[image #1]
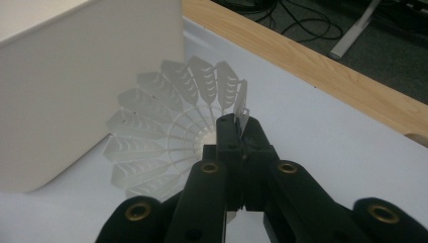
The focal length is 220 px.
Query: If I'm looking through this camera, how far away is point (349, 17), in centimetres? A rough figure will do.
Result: Approximately 147 cm
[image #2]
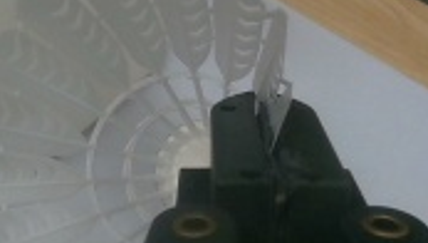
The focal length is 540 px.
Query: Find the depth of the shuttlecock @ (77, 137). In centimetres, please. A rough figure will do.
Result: Approximately 16 cm
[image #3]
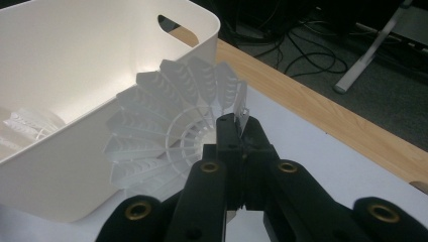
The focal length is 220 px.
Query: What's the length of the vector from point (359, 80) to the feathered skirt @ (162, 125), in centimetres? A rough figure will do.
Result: Approximately 156 cm
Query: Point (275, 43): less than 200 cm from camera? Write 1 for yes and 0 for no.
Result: 1
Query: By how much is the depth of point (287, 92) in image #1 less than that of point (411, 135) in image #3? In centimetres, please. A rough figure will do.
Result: 84 cm
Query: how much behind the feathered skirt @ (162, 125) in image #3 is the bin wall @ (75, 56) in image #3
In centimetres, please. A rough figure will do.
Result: Approximately 14 cm
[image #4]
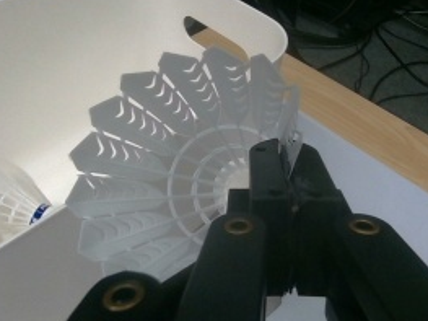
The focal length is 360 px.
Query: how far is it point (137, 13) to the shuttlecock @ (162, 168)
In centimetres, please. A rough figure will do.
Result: Approximately 23 cm
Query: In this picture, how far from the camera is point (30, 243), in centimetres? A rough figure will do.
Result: Approximately 16 cm
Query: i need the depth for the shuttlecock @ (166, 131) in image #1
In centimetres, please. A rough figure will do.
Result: Approximately 17 cm
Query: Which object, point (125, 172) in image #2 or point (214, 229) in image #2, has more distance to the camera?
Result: Point (125, 172) in image #2
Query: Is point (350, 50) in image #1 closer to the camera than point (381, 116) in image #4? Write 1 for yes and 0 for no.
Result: 0
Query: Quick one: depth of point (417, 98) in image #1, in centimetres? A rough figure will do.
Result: Approximately 112 cm
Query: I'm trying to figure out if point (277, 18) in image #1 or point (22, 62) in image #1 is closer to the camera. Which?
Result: Point (22, 62) in image #1
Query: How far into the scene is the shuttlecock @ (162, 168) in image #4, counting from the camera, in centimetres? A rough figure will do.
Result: Approximately 16 cm
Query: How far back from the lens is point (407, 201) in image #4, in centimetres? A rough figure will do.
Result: Approximately 32 cm
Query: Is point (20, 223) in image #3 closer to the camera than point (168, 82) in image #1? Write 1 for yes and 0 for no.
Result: 0
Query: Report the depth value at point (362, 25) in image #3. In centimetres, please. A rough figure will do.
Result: Approximately 167 cm
